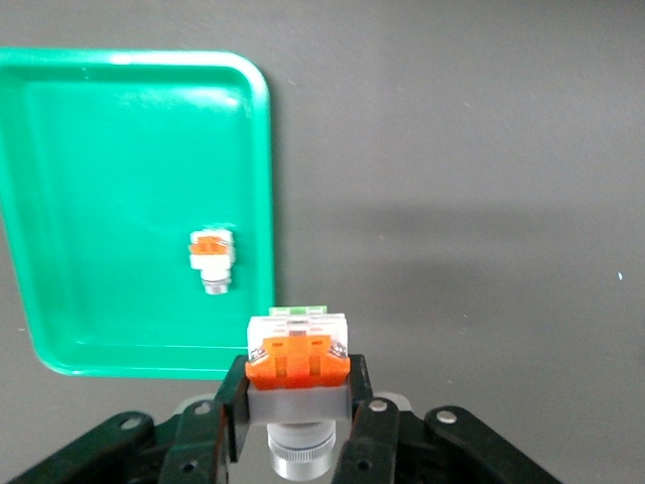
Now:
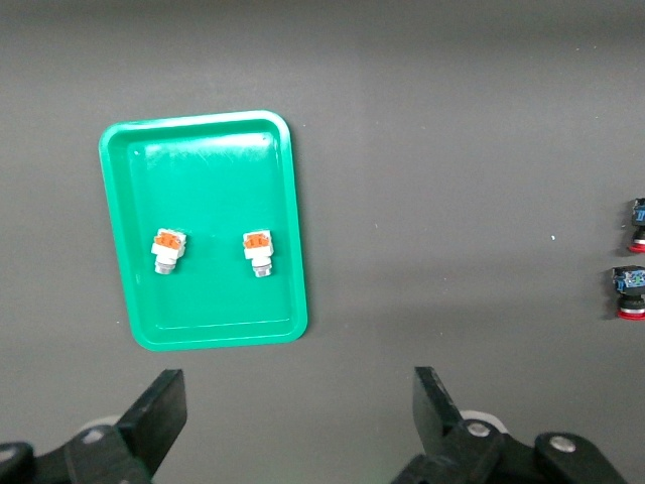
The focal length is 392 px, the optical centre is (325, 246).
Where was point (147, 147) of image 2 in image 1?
[56, 92]
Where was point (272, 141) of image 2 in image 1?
[243, 102]
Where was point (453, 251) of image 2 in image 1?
[481, 281]
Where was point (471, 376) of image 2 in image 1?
hidden
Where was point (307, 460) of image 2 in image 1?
out of view
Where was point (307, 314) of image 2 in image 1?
hidden
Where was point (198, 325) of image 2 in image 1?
[129, 343]
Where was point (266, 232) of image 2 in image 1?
[225, 234]
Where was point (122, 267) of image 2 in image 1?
[18, 264]
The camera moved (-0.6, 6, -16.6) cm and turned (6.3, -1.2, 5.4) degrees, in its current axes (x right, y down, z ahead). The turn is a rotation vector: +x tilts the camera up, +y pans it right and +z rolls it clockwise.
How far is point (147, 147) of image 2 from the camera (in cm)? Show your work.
In image 1: (56, 92)
Lens distortion: small
Corrected for the turn = (56, 92) rotated by (-6.3, 1.2, -5.4) degrees = (66, 166)
Shift in x = 66 - 147 = -81 px
Pixels from centre = 66 - 325 = -259 px
Depth = (focal length · move right - pixels from centre · move ahead) / shift = (392 · (-0.6) - (-259) · (-16.6)) / (-81) = (-235.2 - 4299.4) / (-81) = -4534.6 / (-81) = 56.0 cm
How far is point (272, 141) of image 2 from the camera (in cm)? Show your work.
In image 1: (243, 102)
Lens distortion: small
Corrected for the turn = (243, 102) rotated by (-6.3, 1.2, -5.4) degrees = (243, 157)
Shift in x = 243 - 272 = -29 px
Pixels from centre = 243 - 325 = -82 px
Depth = (focal length · move right - pixels from centre · move ahead) / shift = (392 · (-0.6) - (-82) · (-16.6)) / (-29) = (-235.2 - 1361.2) / (-29) = -1596.4 / (-29) = 55.0 cm
